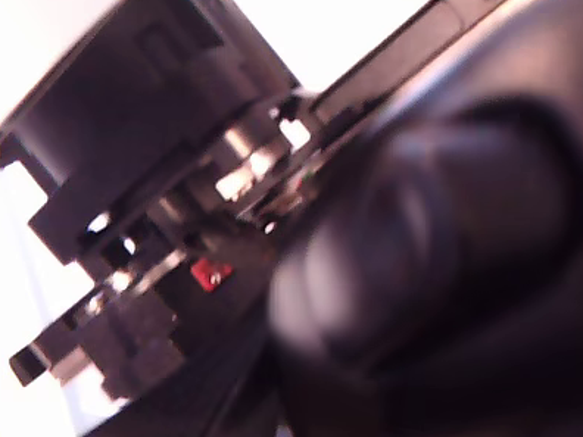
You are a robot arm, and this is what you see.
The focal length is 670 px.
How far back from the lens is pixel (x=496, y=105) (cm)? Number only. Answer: 7.4
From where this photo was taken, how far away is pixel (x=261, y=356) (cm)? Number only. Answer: 10.4
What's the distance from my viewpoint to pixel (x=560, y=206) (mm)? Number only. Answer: 73
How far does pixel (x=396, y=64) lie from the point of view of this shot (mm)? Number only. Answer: 146
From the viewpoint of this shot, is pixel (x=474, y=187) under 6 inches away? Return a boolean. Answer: True
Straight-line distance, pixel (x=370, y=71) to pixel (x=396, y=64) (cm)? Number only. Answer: 0.6
